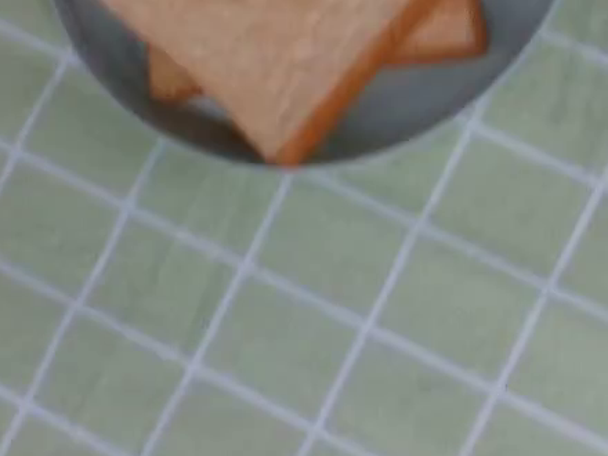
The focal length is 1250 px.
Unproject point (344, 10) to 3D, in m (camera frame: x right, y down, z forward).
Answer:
(0.013, -0.068, 0.393)

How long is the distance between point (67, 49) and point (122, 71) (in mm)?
31

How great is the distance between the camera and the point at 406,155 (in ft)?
1.368

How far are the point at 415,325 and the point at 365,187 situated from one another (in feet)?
0.162

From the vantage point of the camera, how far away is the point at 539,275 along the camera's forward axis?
39.9 cm

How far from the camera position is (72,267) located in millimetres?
448

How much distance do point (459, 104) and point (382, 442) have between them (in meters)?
0.113

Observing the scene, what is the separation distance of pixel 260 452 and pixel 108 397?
0.058m

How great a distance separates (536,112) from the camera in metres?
0.406

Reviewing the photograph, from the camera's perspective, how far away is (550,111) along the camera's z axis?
0.405 meters

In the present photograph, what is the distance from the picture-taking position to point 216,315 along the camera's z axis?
43.1 cm

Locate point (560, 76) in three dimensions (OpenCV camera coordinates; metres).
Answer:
(0.084, -0.050, 0.405)

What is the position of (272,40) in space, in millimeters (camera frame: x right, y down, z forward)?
(-10, -60, 399)

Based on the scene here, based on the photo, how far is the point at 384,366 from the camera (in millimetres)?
412

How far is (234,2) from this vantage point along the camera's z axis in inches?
15.95

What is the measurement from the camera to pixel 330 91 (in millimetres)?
391

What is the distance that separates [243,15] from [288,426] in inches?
5.33

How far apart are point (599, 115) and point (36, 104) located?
0.200m
